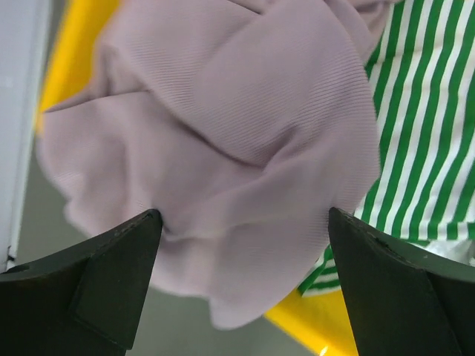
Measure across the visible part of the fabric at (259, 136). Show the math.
Actual size ≈ 15.6 cm
Edges: (108, 28), (356, 206)
Size in pixels = √((356 - 108)² + (206 - 28)²) = 305 px
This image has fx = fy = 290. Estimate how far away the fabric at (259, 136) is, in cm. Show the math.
Distance = focal length × actual size / size in pixels = 290 × 15.6 / 305 = 14.8 cm
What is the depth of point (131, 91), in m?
0.158
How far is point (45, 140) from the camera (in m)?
0.163
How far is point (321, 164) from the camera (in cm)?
13.2
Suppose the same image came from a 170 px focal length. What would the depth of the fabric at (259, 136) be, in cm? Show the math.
Distance = focal length × actual size / size in pixels = 170 × 15.6 / 305 = 8.7 cm
